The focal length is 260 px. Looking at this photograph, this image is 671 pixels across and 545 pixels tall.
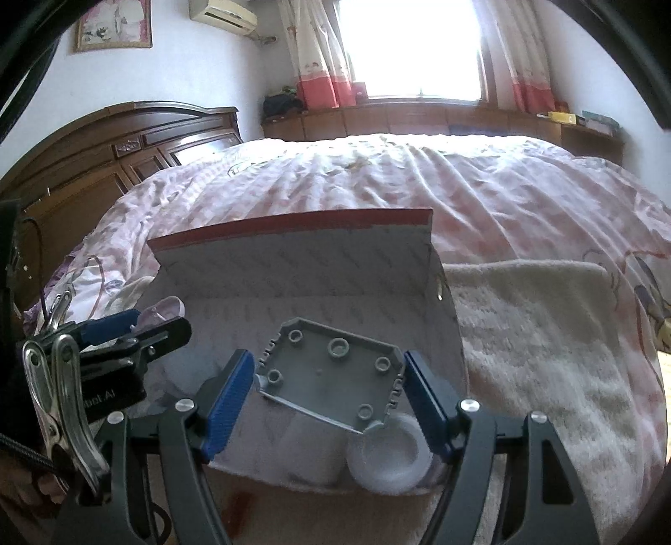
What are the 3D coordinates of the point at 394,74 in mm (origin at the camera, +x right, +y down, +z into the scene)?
(695, -2132, 1856)

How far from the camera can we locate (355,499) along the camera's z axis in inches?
4.57

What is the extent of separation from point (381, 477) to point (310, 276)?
16.9cm

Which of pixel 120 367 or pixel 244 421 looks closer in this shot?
pixel 120 367

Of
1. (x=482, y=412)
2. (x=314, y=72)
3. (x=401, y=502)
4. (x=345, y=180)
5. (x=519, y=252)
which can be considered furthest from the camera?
(x=314, y=72)

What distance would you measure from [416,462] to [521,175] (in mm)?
440

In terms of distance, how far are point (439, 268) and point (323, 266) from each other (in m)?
0.094

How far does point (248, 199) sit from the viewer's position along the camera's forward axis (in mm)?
450

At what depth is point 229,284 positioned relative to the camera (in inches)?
9.90

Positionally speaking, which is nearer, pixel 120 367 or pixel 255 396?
pixel 120 367

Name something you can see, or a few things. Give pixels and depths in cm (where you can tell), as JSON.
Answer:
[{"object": "white cylindrical container", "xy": [310, 449], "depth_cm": 13.4}, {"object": "dark wooden headboard", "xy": [105, 143]}, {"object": "white round open cup", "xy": [388, 455], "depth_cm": 9.9}, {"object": "cream fluffy blanket", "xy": [537, 336], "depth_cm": 15.8}]

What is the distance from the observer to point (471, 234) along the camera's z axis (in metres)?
0.260

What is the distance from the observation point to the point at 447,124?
1.650 m

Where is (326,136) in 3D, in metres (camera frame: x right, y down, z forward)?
(0.019, -1.325, 1.999)

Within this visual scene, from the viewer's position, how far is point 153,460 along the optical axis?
14.5 cm

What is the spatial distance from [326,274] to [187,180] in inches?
28.12

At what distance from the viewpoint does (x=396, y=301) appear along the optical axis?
21.7 centimetres

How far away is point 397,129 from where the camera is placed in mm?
1809
